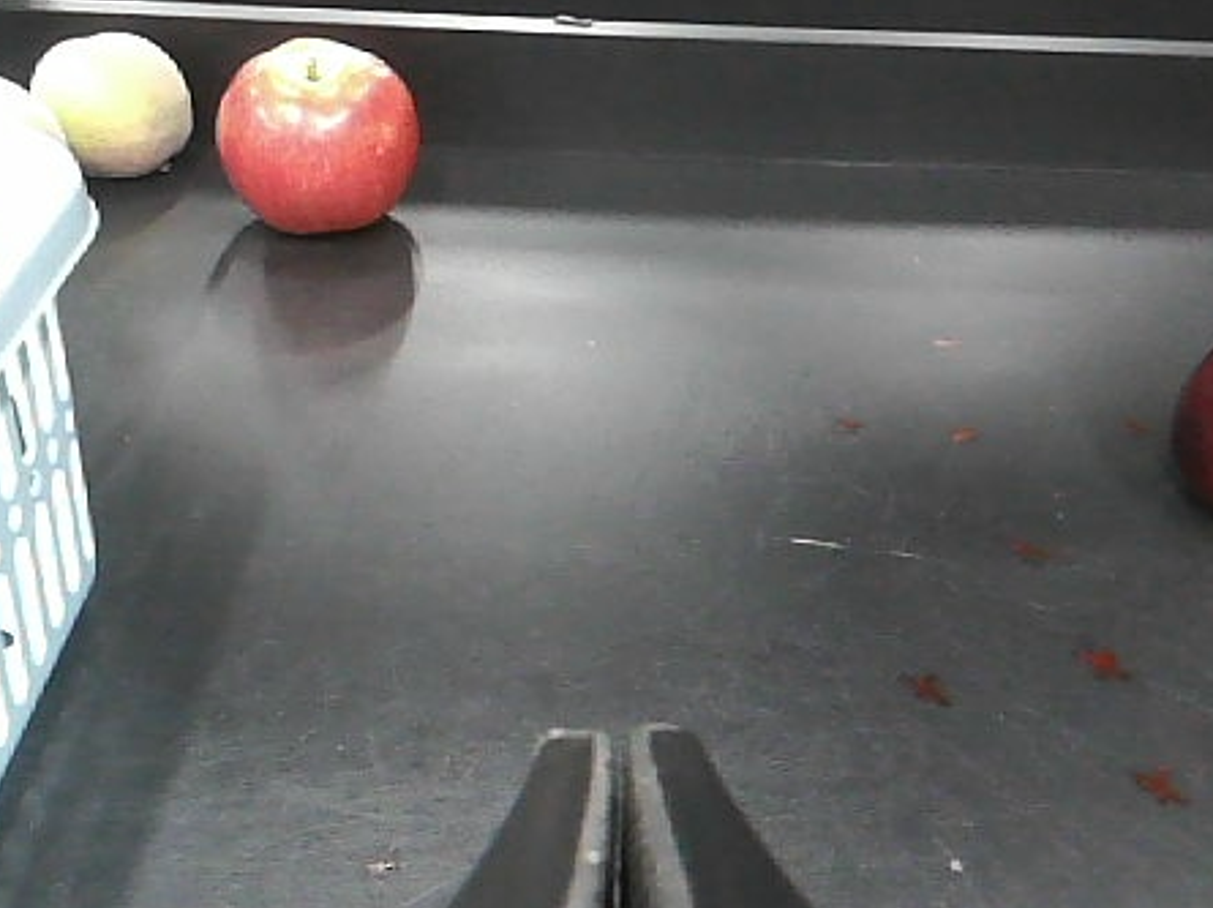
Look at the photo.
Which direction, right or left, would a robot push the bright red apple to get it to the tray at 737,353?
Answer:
Right
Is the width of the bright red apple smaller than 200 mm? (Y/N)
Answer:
Y
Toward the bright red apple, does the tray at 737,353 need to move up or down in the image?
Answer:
Up
